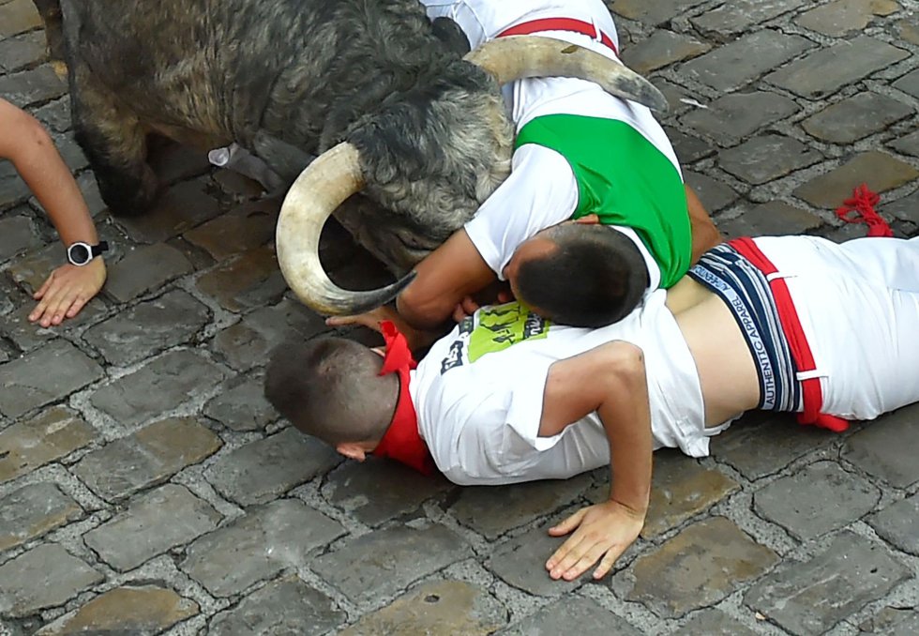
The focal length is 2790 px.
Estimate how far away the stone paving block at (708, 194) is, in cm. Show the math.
Edge pixels: (688, 171), (720, 210)
True span ≈ 16.3 cm
Span in pixels = sqrt((720 - 688)^2 + (210 - 171)^2) = 50 px
Depth = focal length * true span / span in pixels = 2790 * 16.3 / 50 = 909.5 cm
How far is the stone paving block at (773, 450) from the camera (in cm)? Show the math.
Edge pixels: (711, 453), (836, 436)
True span ≈ 31.6 cm
Span in pixels = sqrt((836 - 711)^2 + (453 - 436)^2) = 126 px
Depth = focal length * true span / span in pixels = 2790 * 31.6 / 126 = 699.7 cm
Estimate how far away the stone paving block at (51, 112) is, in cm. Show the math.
Edge pixels: (33, 115), (68, 100)
True span ≈ 14.3 cm
Span in pixels = sqrt((68 - 33)^2 + (115 - 100)^2) = 38 px
Depth = focal length * true span / span in pixels = 2790 * 14.3 / 38 = 1049.9 cm
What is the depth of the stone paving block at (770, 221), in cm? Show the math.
Edge pixels: (719, 225), (821, 219)
True span ≈ 31.8 cm
Span in pixels = sqrt((821 - 719)^2 + (225 - 219)^2) = 102 px
Depth = focal length * true span / span in pixels = 2790 * 31.8 / 102 = 869.8 cm
